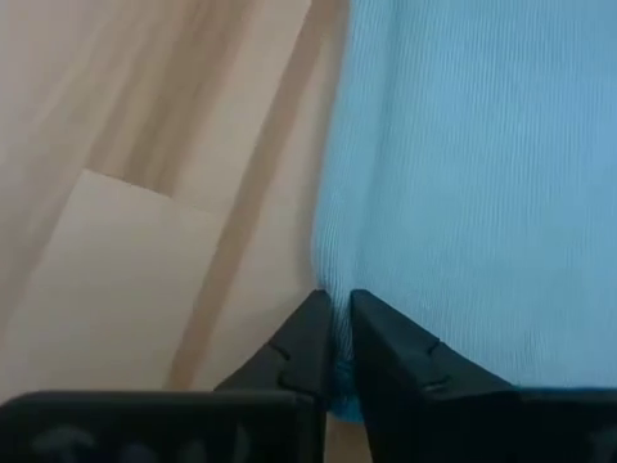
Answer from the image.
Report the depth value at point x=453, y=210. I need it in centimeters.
I'd estimate 12.1 cm.
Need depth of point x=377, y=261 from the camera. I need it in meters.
Approximately 0.116 m.
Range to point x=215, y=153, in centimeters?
I'd say 12.0 cm.
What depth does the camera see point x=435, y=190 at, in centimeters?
It's 12.2 cm away.
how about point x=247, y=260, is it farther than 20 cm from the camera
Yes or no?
no
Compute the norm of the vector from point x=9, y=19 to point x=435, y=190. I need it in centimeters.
13.7 cm
